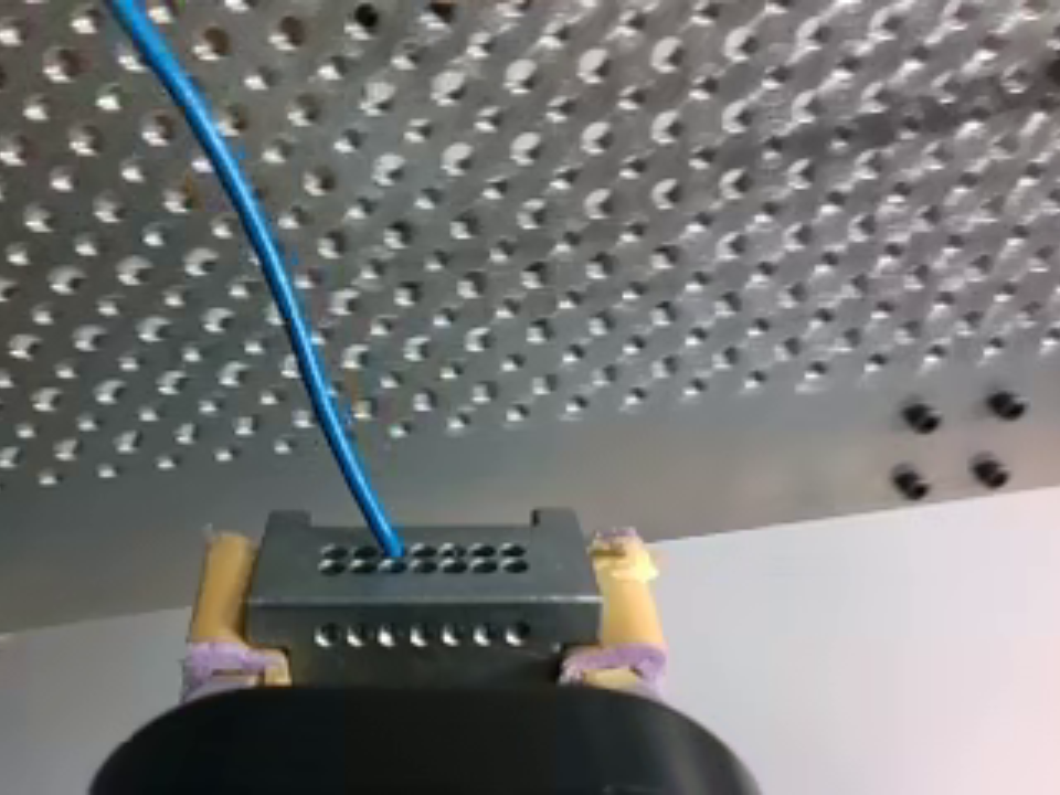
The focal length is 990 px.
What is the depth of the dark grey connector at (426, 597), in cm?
11.3
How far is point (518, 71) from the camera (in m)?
0.27
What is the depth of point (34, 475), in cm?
33.0
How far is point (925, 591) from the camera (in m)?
0.87
